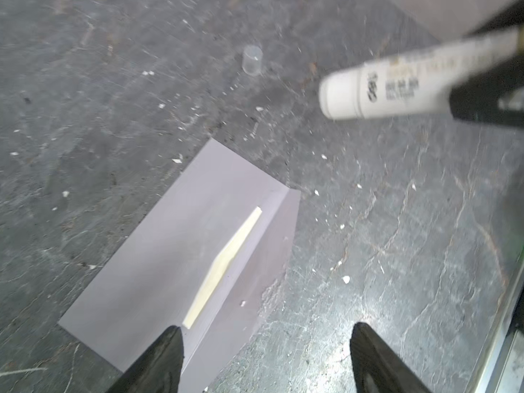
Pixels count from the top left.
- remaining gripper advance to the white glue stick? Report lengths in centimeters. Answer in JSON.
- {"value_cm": 5.6}
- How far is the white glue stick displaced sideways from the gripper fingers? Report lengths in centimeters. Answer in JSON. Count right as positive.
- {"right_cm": 6.2}
